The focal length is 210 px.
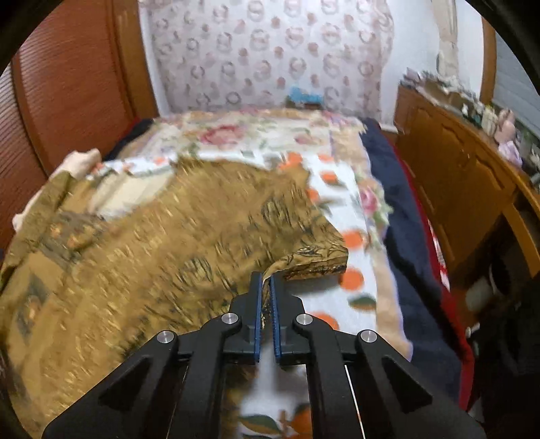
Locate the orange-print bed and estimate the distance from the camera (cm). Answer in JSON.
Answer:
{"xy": [354, 233], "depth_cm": 17.5}

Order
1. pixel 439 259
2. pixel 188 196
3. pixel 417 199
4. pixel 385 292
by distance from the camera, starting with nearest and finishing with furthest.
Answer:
pixel 188 196
pixel 385 292
pixel 439 259
pixel 417 199

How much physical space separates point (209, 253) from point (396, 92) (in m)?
2.204

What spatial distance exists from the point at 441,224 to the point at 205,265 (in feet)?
4.586

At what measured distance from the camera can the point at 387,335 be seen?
31.4cm

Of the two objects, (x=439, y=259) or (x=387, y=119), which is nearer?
(x=439, y=259)

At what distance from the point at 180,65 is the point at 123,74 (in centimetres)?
95.1

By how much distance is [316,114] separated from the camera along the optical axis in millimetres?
1119

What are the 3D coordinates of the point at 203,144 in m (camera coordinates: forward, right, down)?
(0.963, -0.312, -0.402)

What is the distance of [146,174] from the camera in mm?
278

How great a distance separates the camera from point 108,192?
0.857 ft

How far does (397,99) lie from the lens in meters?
1.433

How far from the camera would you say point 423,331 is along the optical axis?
11.90 inches

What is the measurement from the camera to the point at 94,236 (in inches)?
7.48

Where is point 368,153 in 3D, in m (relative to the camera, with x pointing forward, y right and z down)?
(0.797, 0.457, -0.308)

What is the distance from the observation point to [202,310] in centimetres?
13.3

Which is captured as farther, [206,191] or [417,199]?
[417,199]

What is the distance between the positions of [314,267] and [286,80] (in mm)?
1988
